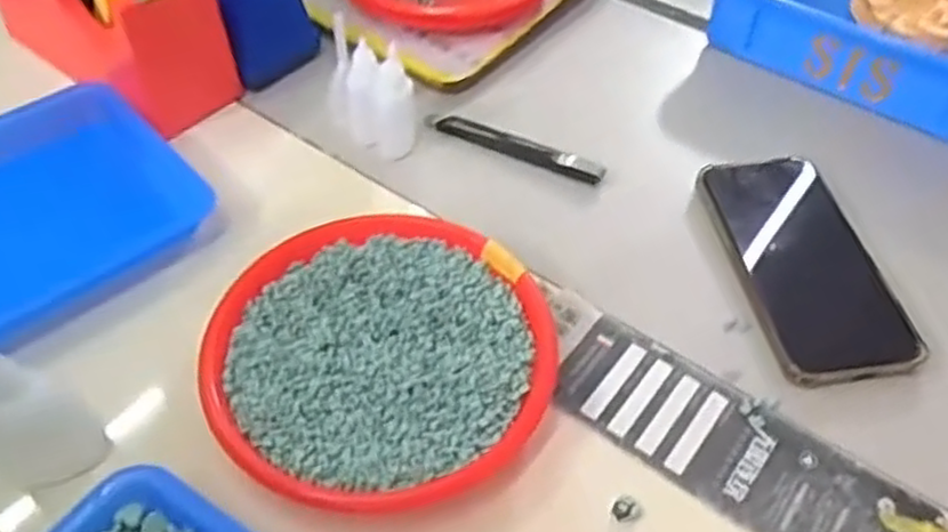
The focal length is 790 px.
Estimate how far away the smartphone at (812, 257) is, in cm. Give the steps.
Edge pixels: (737, 164), (868, 377)
Actual size across the line of sight ≈ 15.1 cm
Size in pixels = √((868 − 737)² + (377 − 164)²) = 250 px
Depth = focal length × actual size ÷ size in pixels = 790 × 15.1 ÷ 250 = 47.7 cm
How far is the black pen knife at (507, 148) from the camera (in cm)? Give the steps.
Edge pixels: (427, 118), (603, 176)
Actual size across the line of sight ≈ 12.7 cm
Size in pixels = √((603 − 427)² + (176 − 118)²) = 185 px
Depth = focal length × actual size ÷ size in pixels = 790 × 12.7 ÷ 185 = 54.2 cm
